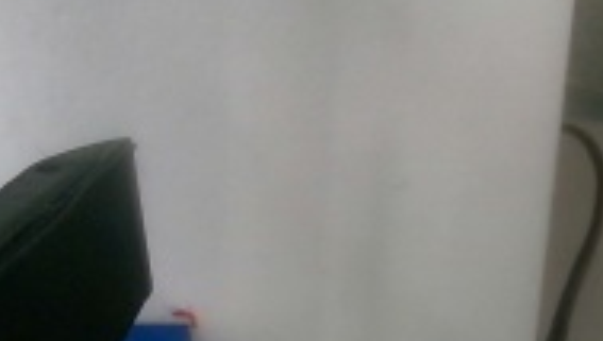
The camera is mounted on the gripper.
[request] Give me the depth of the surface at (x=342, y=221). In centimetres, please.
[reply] 27.4cm from the camera.
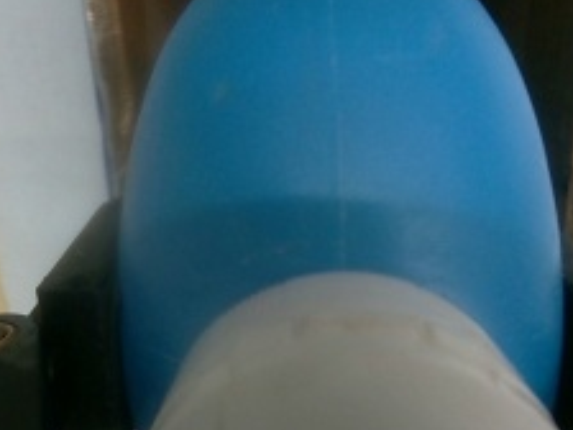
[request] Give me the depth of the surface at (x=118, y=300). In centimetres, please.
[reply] 7.9cm from the camera.
